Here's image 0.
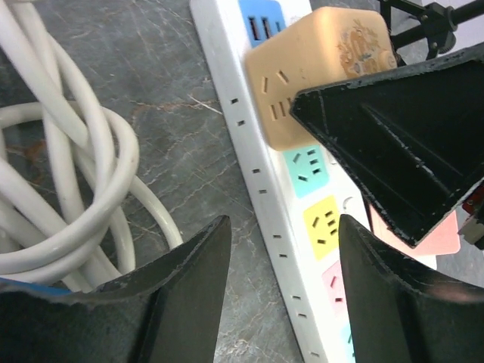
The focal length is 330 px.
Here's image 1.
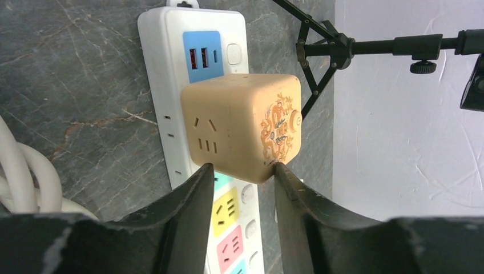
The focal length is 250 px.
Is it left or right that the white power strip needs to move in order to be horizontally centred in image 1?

Right

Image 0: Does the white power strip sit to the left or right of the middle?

Right

